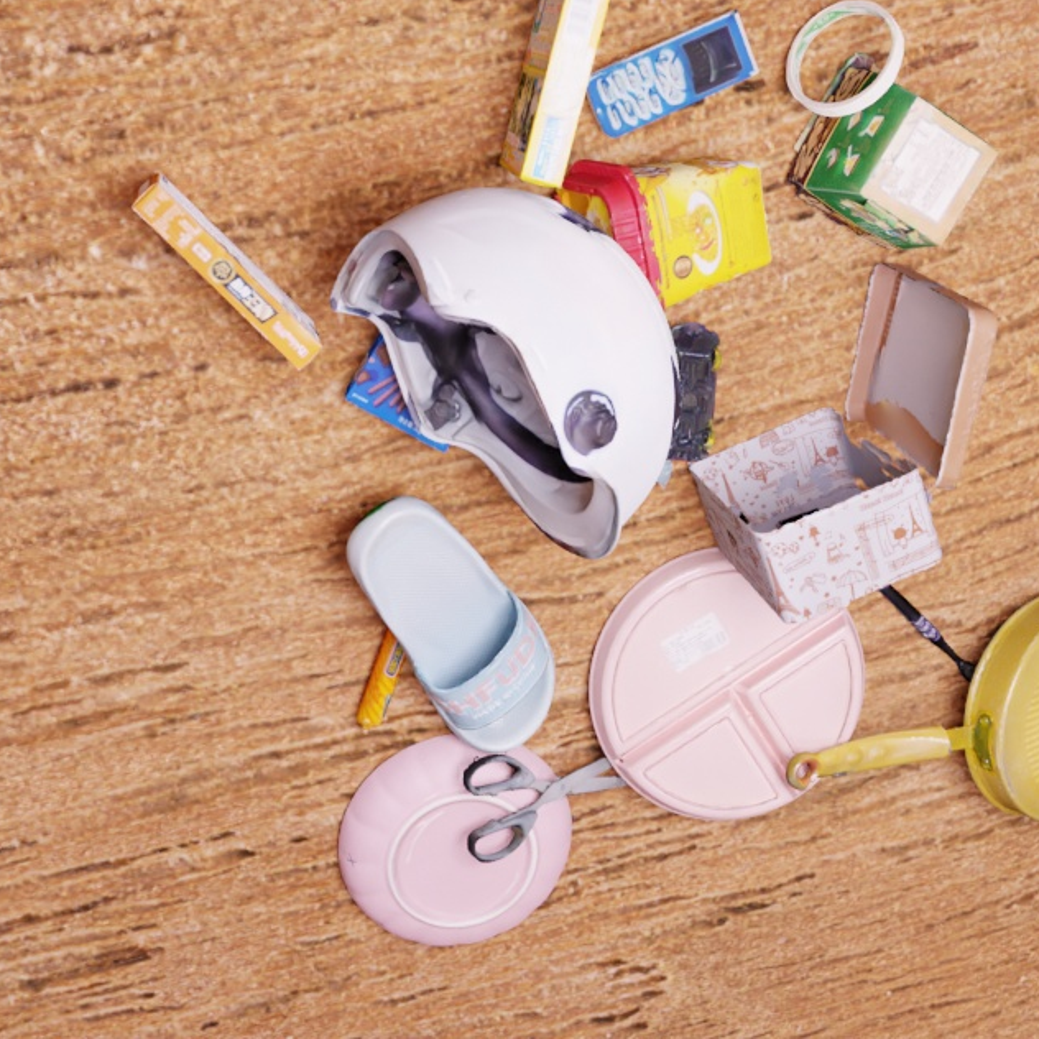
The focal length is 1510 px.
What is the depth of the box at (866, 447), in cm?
111.7
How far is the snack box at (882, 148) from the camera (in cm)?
109.8
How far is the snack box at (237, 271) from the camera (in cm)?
102.5
